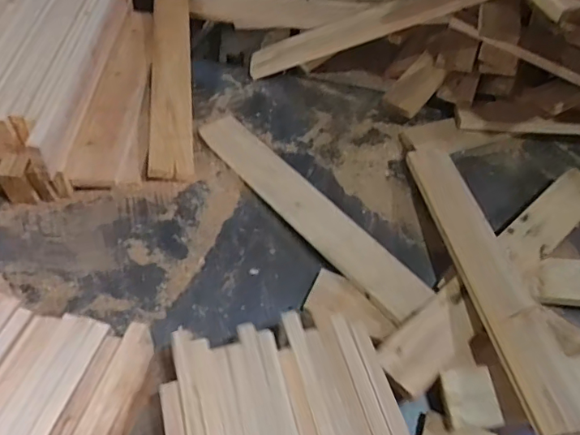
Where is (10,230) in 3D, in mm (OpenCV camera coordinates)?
(-419, 20, 795)

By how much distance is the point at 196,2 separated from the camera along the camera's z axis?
1207 millimetres

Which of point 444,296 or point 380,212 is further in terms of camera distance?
point 380,212

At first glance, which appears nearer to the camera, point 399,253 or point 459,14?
point 399,253

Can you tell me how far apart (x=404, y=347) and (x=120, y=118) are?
2.021 ft

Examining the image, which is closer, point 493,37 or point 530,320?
point 530,320

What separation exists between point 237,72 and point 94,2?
29.4cm

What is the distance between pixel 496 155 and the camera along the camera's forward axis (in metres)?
0.960

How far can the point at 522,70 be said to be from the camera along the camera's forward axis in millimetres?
1010

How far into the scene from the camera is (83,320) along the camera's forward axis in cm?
61.8

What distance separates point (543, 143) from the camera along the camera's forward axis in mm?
1010

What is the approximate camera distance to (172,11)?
112.3 cm

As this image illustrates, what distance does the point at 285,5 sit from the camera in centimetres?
113.7

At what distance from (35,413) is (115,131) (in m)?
0.489

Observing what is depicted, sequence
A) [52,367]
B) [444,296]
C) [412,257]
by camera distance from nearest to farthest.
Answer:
[52,367], [444,296], [412,257]

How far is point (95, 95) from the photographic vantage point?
2.996 ft

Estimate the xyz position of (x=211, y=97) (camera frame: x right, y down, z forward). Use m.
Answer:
(-0.153, -0.236, 1.020)

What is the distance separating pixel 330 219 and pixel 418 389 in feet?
0.926

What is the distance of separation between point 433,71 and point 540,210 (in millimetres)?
371

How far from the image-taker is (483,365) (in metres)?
0.643

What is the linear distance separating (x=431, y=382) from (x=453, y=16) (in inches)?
29.69

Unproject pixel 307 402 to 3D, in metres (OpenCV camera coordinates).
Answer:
(0.021, 0.206, 0.571)

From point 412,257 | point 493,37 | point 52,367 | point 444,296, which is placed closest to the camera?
point 52,367
